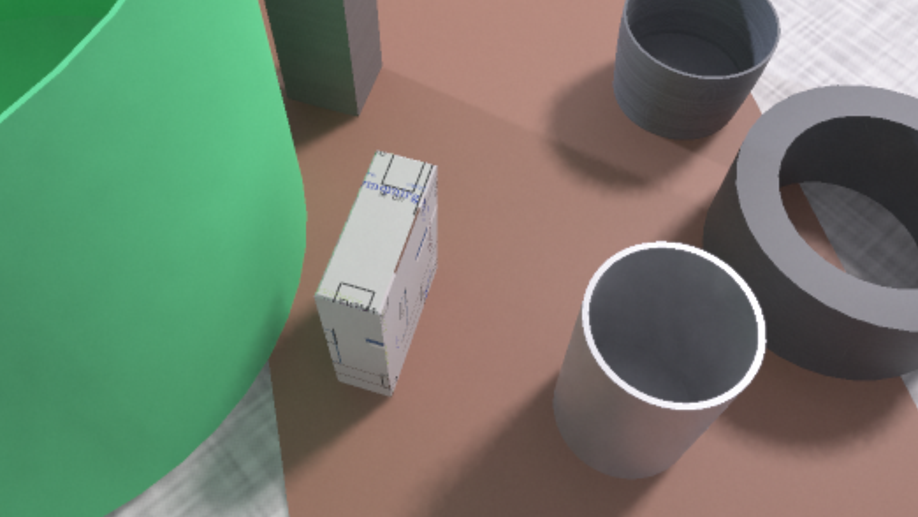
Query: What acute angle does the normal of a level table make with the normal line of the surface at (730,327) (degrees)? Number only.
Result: 90
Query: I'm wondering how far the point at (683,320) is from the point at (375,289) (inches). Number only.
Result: 4.5
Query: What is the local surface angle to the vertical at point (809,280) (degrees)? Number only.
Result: 89
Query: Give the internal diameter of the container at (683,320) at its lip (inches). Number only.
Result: 2.0
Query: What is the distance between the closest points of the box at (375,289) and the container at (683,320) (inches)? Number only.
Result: 2.3
